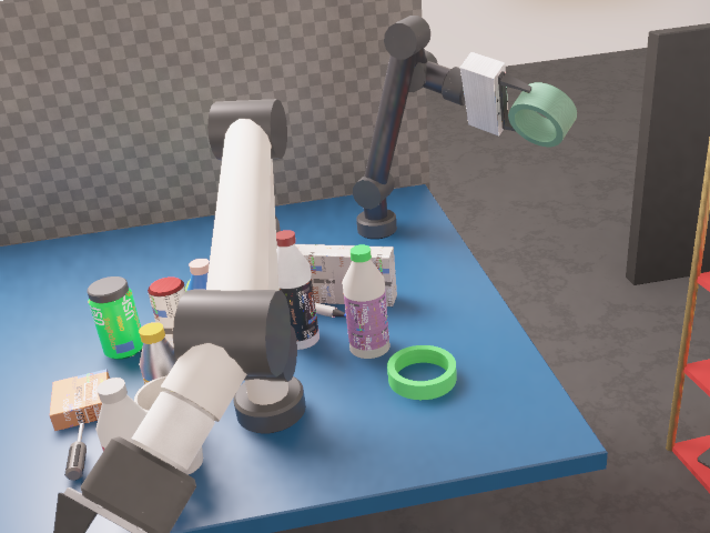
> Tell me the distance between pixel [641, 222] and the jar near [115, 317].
1.959 m
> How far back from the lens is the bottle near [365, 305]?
1.055 m
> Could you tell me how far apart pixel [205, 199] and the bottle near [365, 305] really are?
0.684 m
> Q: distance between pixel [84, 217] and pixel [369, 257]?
0.816 m
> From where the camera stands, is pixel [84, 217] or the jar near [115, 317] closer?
the jar near [115, 317]
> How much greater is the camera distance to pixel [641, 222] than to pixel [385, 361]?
1.435 m
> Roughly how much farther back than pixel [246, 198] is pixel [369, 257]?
0.302 m
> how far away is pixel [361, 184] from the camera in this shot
1.408 m
